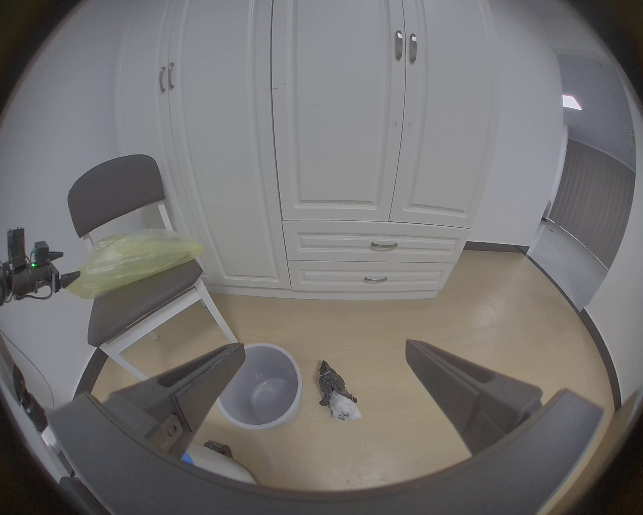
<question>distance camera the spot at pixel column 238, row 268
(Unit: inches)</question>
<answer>Close to 30.8 inches.</answer>
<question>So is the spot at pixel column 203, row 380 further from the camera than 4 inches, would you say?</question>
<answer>nope</answer>
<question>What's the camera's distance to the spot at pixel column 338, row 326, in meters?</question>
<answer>I'd estimate 0.765 meters.</answer>
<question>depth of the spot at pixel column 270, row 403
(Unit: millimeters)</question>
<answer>Somewhere near 487 millimeters.</answer>
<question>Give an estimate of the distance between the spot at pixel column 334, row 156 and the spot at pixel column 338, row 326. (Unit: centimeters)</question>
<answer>Best guess: 68.5 centimeters.</answer>
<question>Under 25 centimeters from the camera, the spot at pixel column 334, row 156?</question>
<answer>nope</answer>
